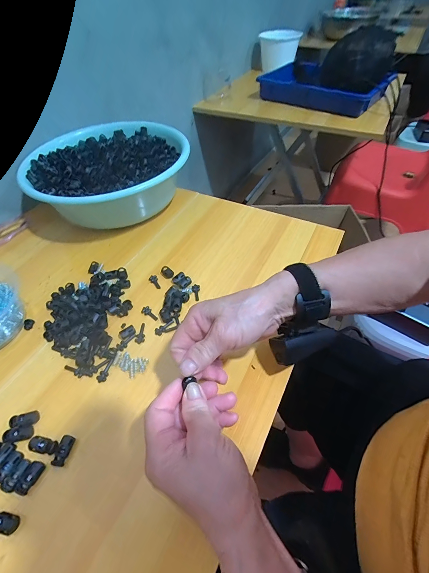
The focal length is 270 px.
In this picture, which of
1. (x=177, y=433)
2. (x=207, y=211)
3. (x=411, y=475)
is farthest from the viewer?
(x=207, y=211)

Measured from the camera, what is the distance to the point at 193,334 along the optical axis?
267mm

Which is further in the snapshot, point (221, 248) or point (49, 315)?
point (221, 248)

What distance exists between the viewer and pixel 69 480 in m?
0.266

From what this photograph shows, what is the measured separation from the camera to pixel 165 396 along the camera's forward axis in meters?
0.238

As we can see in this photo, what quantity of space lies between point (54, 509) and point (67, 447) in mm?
50

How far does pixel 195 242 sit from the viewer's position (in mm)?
480

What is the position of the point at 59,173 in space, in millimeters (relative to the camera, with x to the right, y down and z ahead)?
(-282, -205, 492)

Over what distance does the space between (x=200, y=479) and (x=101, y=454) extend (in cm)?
14.8

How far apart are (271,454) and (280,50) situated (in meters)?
1.331

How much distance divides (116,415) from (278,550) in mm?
194

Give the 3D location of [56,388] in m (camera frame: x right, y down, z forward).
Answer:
(-0.188, 0.122, 0.322)

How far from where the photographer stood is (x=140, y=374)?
32.6 centimetres

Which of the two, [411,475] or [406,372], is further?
[406,372]

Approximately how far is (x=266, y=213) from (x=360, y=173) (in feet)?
2.216

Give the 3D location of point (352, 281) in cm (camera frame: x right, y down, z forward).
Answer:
(13.6, -0.5, 26.6)

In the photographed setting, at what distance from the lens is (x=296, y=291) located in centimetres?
26.5

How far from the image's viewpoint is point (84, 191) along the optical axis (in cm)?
48.7

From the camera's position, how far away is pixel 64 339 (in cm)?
36.0

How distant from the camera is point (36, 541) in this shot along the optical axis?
0.782 ft

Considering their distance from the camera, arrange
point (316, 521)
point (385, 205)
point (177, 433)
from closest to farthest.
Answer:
point (177, 433) → point (316, 521) → point (385, 205)

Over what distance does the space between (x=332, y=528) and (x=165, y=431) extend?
300 millimetres

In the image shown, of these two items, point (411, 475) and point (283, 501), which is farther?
point (283, 501)
